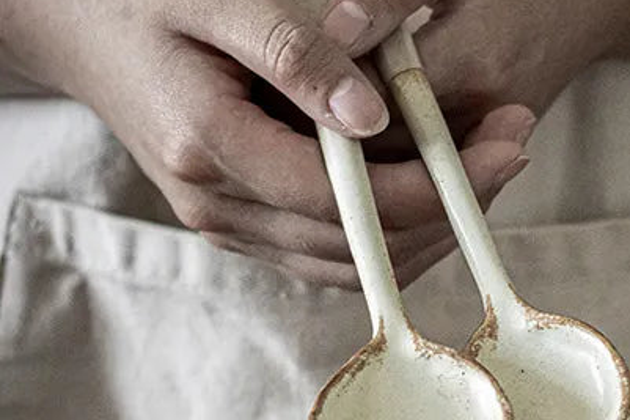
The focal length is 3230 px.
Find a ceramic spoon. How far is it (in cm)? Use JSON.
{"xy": [511, 329], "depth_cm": 74.8}
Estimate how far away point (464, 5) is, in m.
0.844
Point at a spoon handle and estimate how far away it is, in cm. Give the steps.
Location: (445, 169)
Edge pixels: (388, 36), (508, 313)
Apparent span = √((508 - 388)² + (313 - 36)²) = 302 px
Actual span ≈ 7.0 cm
Distance from the camera = focal length · actual span / apparent span = 3230 · 7.0 / 302 = 74.9 cm
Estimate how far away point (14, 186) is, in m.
0.951
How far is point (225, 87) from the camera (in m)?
0.808
